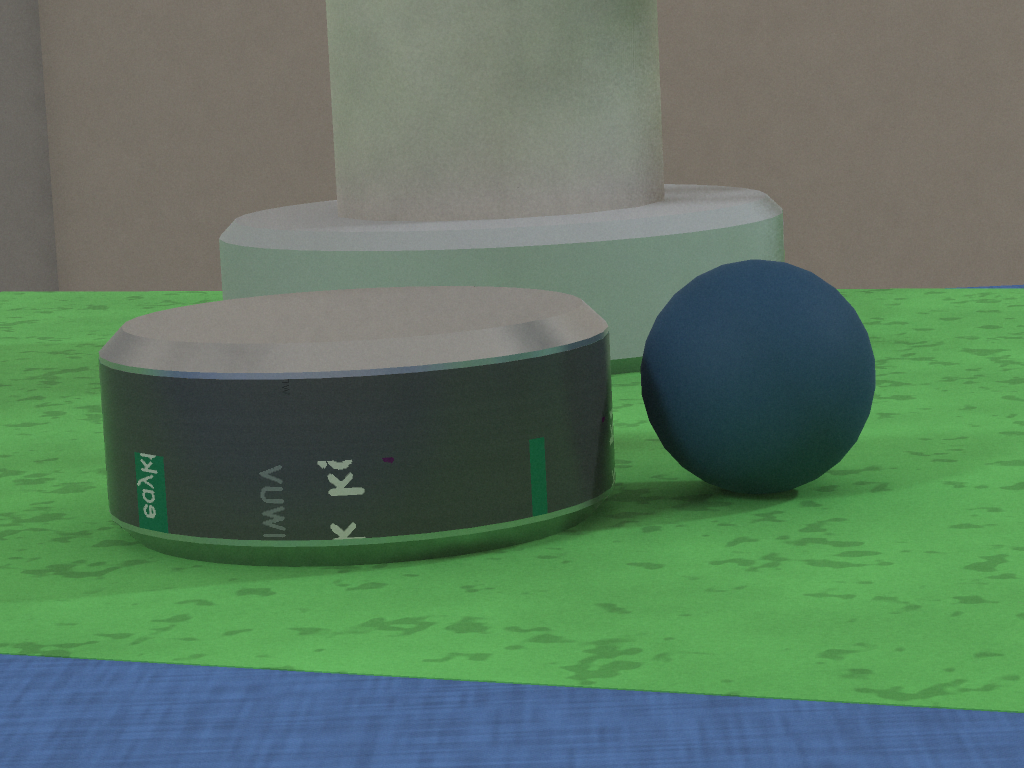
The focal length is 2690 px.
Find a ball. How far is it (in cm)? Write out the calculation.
Pixel: (758, 376)
Opposite edges: (641, 376), (874, 376)
Span in pixels = 874 − 641 = 233 px
Actual span ≈ 3.9 cm
Depth = focal length × actual span ÷ span in pixels = 2690 × 3.9 ÷ 233 = 45.0 cm
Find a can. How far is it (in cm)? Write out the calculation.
Pixel: (357, 424)
Opposite edges: (104, 439), (612, 414)
Span in pixels = √((612 − 104)² + (439 − 414)²) = 509 px
Actual span ≈ 8.3 cm
Depth = focal length × actual span ÷ span in pixels = 2690 × 8.3 ÷ 509 = 43.9 cm
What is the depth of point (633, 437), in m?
0.525
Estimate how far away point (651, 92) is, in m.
0.652
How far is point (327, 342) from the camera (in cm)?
41.2
